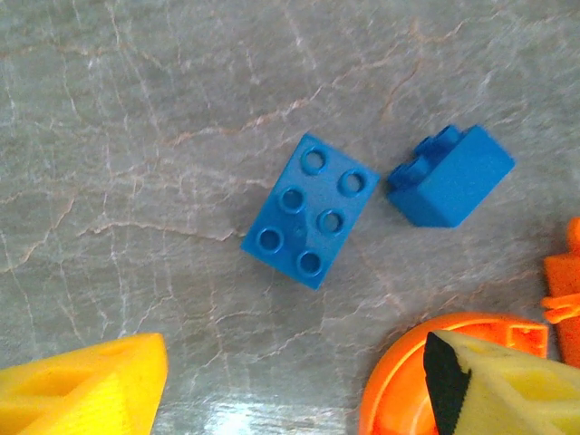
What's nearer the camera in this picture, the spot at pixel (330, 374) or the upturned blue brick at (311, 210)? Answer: The upturned blue brick at (311, 210)
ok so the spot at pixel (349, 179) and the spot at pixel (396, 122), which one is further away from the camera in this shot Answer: The spot at pixel (396, 122)
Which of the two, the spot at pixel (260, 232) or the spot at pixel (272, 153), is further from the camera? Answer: The spot at pixel (272, 153)
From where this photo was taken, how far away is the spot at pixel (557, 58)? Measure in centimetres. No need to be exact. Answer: About 15 cm
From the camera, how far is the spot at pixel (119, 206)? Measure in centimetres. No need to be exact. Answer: About 14 cm
